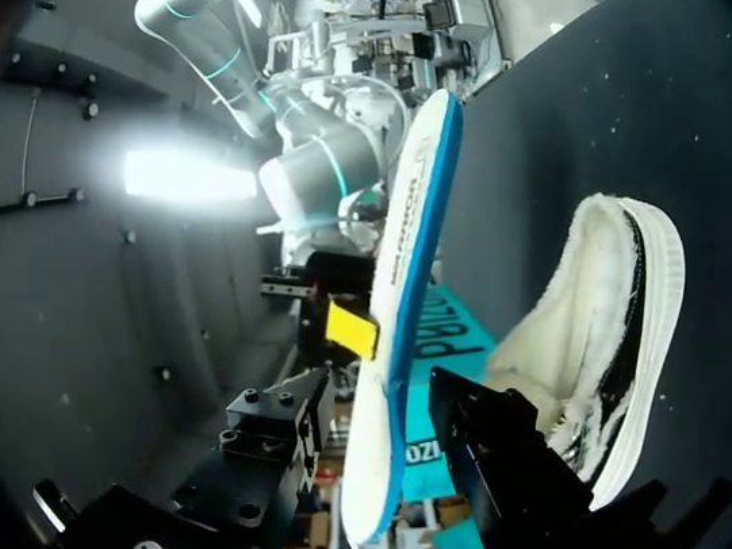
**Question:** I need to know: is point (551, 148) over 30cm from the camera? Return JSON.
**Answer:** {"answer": false}

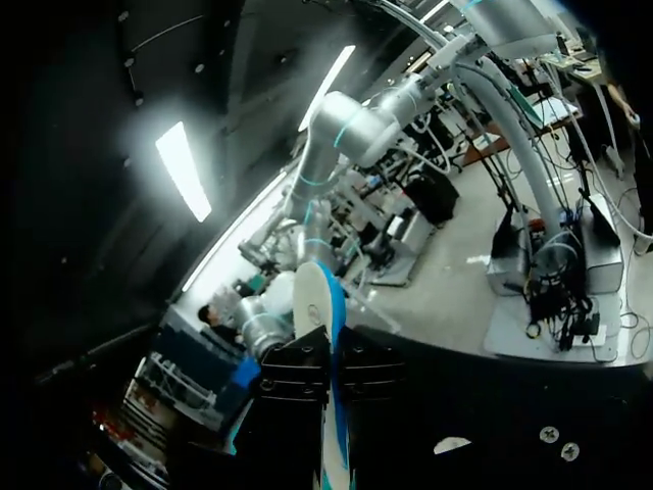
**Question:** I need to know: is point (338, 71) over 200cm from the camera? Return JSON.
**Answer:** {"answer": true}

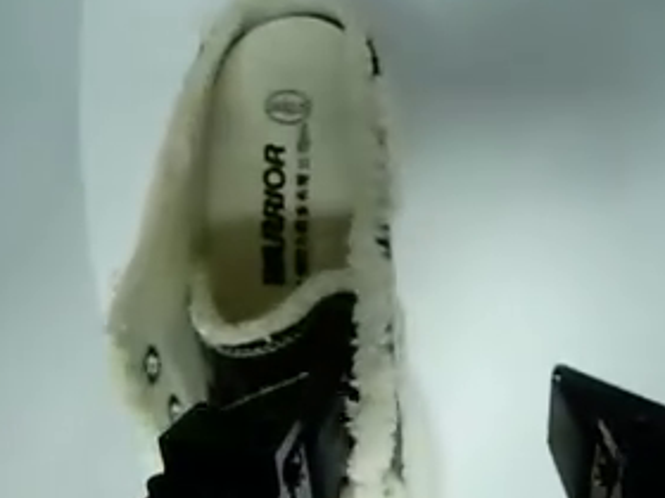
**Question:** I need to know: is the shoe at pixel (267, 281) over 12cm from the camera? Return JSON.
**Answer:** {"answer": true}

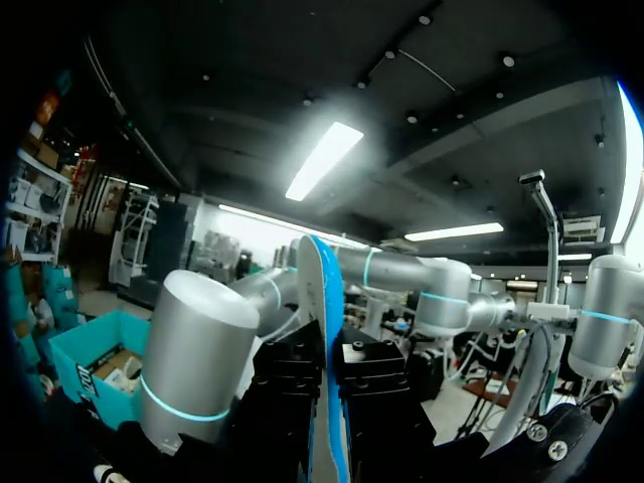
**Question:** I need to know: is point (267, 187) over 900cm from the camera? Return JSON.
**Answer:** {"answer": false}

